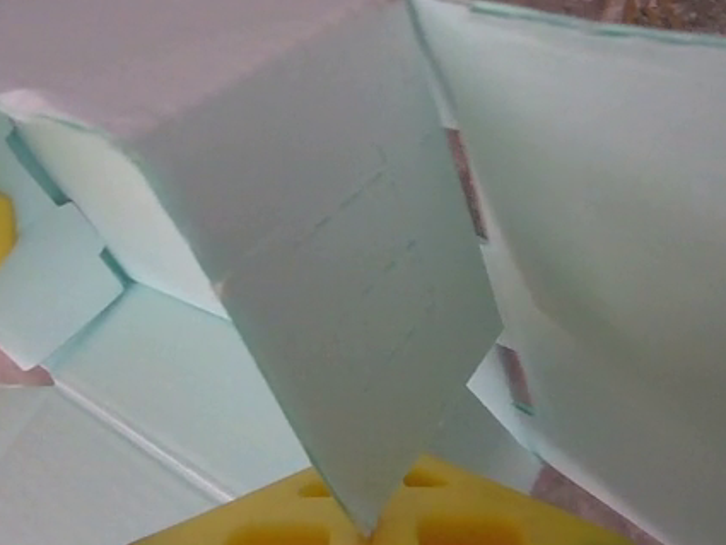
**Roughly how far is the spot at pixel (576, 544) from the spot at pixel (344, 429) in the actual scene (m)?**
0.025 m.

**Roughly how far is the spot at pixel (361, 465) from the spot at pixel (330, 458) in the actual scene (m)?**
0.005 m.

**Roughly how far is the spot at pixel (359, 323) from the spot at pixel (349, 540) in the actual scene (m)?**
0.022 m.

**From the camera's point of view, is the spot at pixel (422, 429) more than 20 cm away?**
Nope.

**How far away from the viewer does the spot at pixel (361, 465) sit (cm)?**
7.5 cm.

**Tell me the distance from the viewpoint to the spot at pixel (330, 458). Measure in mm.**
71 mm.

